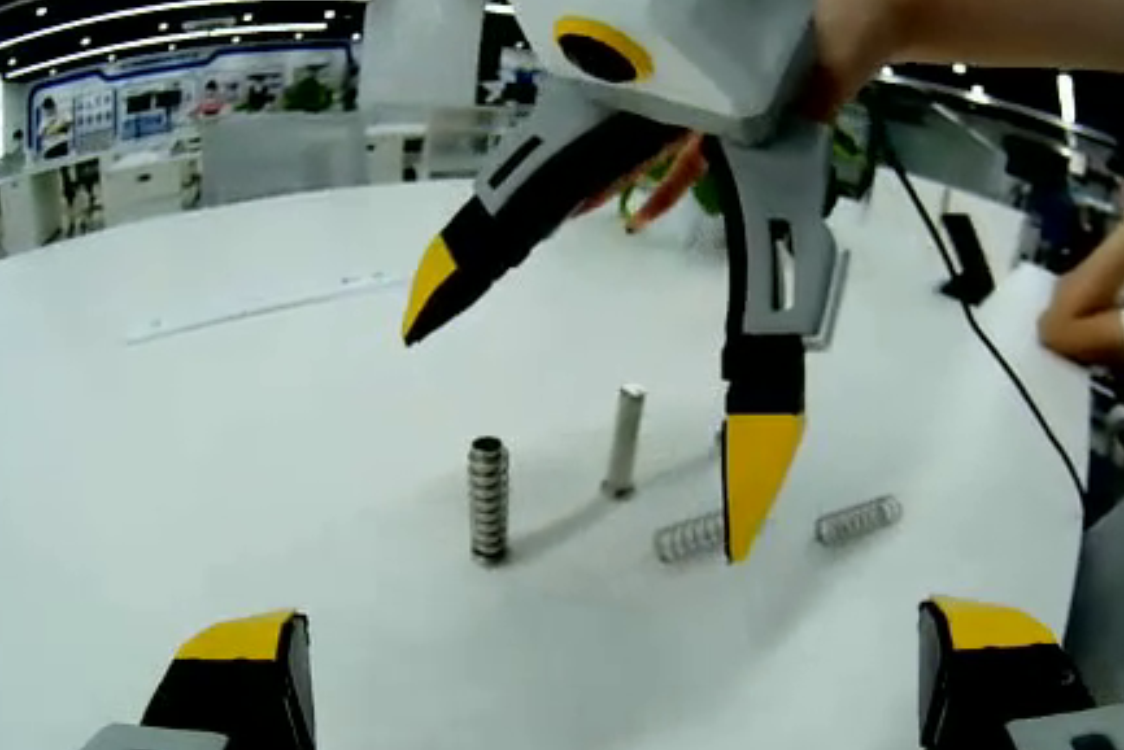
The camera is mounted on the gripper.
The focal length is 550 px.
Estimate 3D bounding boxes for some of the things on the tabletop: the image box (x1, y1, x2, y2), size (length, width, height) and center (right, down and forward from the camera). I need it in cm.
- metal spring: [467, 436, 509, 566]; [1.4, 1.1, 5.7]; [-3.1, 5.3, 21.4] cm

